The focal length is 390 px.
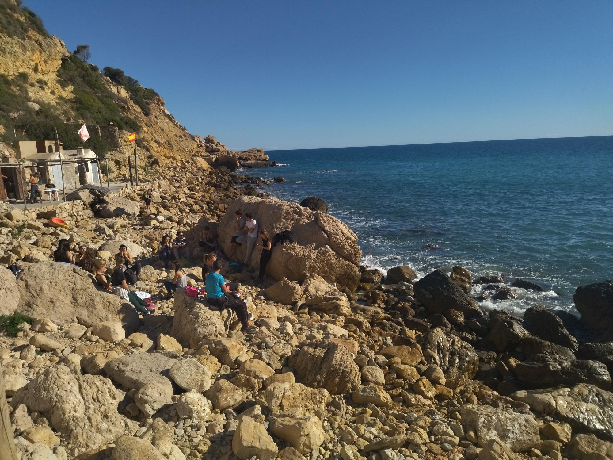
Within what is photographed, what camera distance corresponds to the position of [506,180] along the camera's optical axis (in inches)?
1778

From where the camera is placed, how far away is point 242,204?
41.8 ft

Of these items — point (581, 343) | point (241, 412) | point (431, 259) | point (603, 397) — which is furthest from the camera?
point (431, 259)

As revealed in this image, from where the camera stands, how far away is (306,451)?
4250mm

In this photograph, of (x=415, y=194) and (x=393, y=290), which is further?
(x=415, y=194)

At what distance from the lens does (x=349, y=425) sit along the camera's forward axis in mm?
4941

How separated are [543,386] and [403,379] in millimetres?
2783

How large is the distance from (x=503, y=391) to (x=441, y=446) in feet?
9.76

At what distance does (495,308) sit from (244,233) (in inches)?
311

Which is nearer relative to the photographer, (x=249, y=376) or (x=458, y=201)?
(x=249, y=376)

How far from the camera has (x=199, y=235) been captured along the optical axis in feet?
42.0

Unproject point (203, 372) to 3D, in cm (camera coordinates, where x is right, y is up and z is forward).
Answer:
(-140, -193, 525)

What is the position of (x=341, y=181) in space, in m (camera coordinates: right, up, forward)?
(4.58, 6.24, 50.16)

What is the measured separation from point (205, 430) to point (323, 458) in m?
1.38

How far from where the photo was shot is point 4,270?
6535 mm

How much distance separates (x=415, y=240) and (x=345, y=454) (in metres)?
15.5

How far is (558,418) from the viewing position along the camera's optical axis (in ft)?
18.9

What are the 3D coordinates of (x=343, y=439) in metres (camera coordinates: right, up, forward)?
(0.43, -2.48, 4.59)

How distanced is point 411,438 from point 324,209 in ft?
66.6

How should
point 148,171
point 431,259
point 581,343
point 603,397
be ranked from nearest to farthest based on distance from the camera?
point 603,397 → point 581,343 → point 431,259 → point 148,171

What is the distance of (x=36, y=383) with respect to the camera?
429 centimetres

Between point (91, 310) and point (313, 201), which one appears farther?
point (313, 201)

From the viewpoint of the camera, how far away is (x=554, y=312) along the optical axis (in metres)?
11.0
